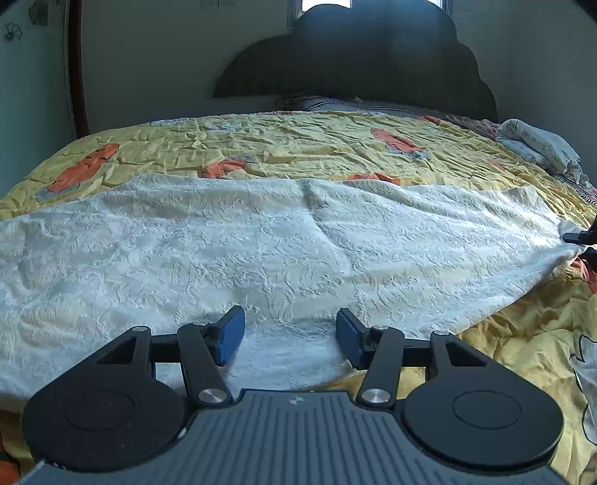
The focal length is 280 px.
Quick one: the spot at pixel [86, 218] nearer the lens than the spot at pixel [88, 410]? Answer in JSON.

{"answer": false}

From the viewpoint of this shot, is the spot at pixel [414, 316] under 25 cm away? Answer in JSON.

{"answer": true}

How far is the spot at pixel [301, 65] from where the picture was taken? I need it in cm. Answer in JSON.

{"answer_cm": 119}

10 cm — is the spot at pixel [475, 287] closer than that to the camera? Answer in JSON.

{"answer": false}

